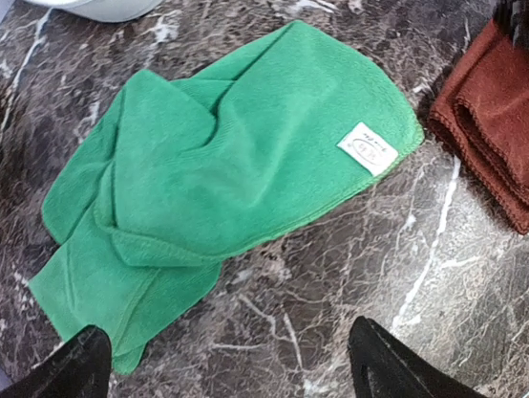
**If I push the cloth near <482, 116> from its right side, will it move toward the centre or away from the centre of the photo? Format: JSON**
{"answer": "toward the centre"}

**Which vertical rule-of-thirds line is the cloth near <482, 116> nearer to: right or left? Format: JSON**
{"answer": "right"}

